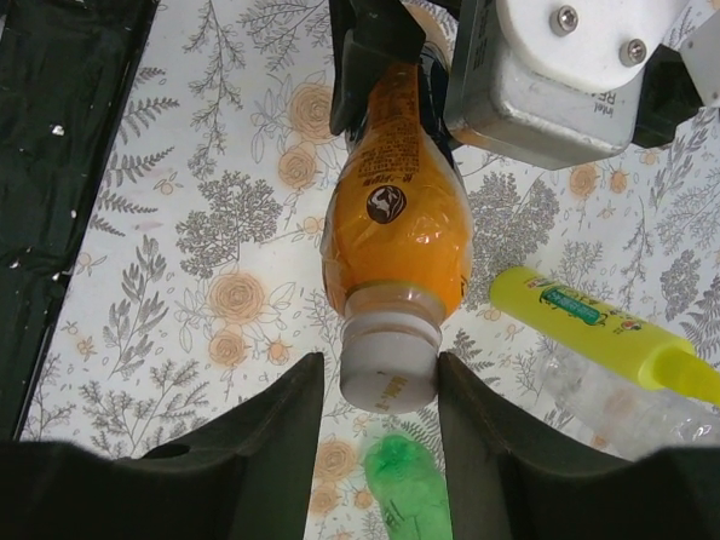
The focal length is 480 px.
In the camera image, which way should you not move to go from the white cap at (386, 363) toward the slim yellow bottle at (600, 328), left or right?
left

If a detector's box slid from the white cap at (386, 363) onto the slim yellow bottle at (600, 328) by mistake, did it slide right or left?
right

